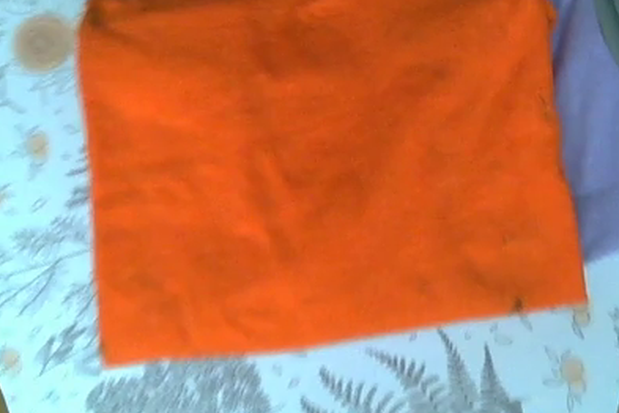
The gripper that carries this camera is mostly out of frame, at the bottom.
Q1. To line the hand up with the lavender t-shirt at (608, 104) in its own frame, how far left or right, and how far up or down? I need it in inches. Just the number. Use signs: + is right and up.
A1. (6.7, -1.6)

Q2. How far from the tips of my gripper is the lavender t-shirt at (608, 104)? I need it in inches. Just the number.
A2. 12.1

